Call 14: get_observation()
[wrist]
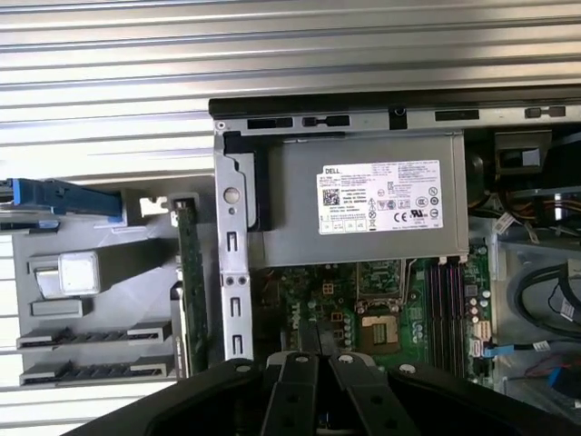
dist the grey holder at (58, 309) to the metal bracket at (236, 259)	26.8 cm
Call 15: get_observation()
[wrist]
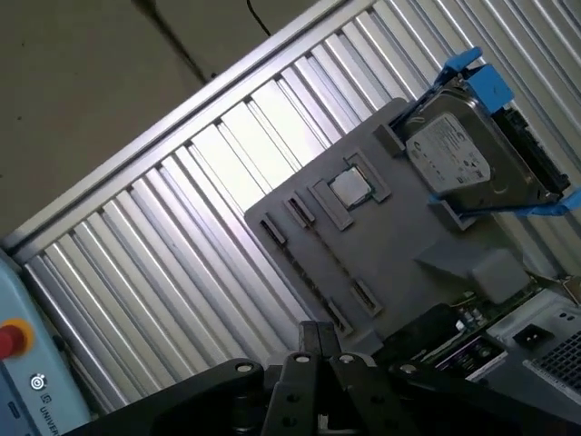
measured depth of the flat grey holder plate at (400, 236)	36.6 cm
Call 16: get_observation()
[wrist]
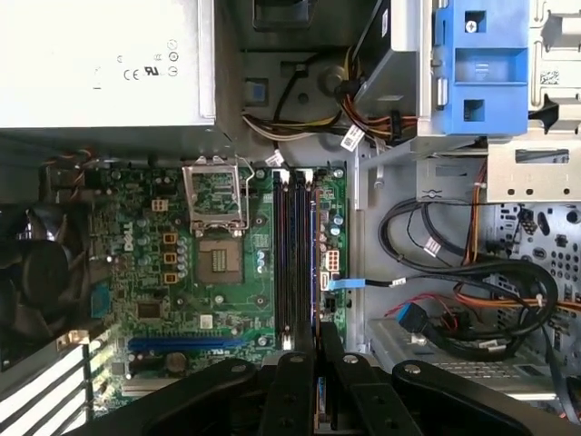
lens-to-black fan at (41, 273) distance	22.8 cm
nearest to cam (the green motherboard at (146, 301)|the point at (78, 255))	The point at (78, 255)
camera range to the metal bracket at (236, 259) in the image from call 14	20.9 cm
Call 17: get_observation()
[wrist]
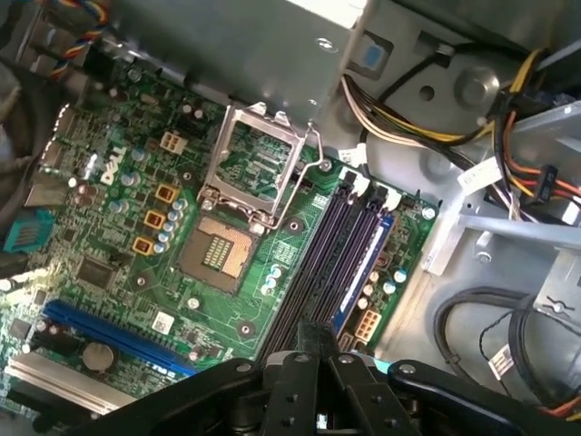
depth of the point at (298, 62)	12.0 cm
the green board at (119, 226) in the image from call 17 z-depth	23.1 cm
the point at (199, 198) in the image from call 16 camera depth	32.5 cm
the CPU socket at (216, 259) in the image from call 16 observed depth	33.0 cm
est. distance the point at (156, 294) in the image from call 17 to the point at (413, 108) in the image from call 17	20.7 cm
